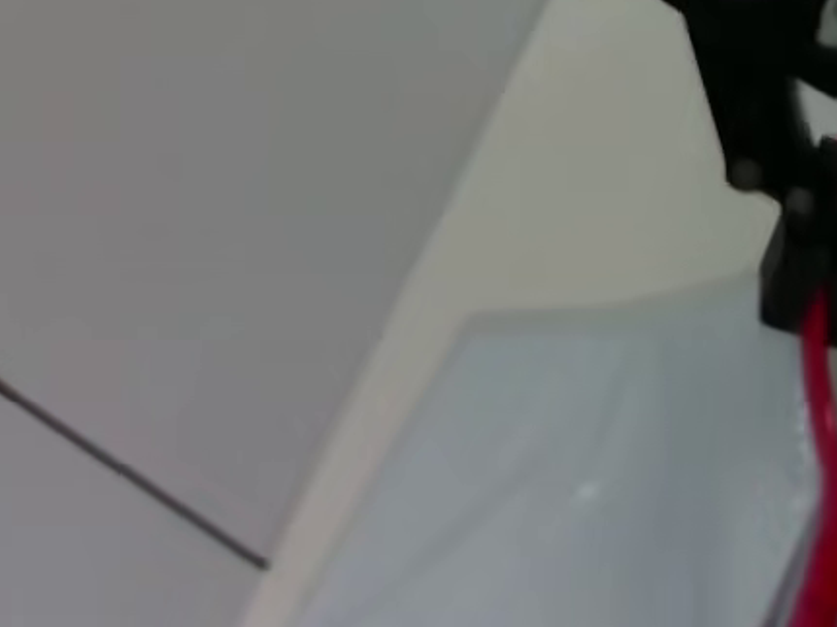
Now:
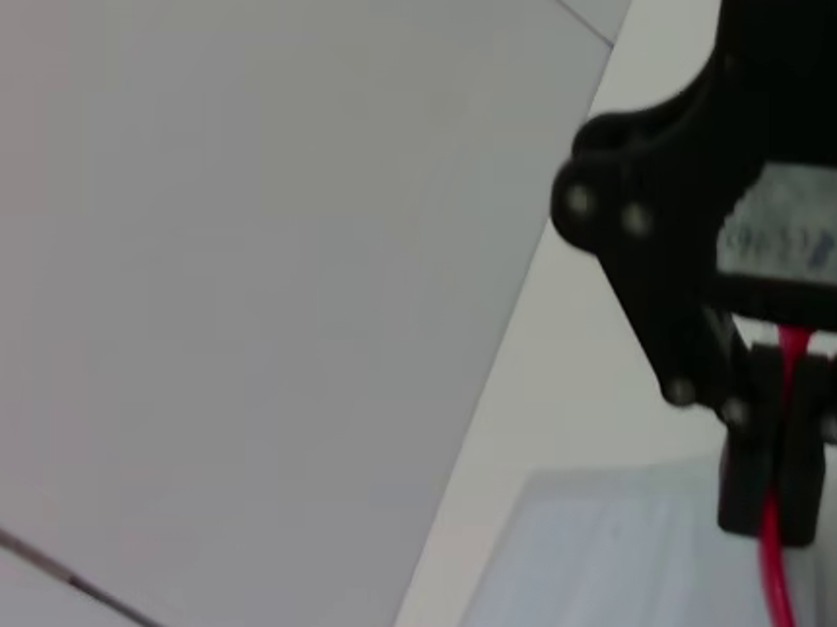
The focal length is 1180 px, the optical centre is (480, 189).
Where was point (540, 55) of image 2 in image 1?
out of view
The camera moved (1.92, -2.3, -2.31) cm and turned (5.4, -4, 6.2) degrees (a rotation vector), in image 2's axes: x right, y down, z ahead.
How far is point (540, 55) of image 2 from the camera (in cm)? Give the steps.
Match in image 1: out of view, so can't triangulate
Depth ~ 68.0 cm
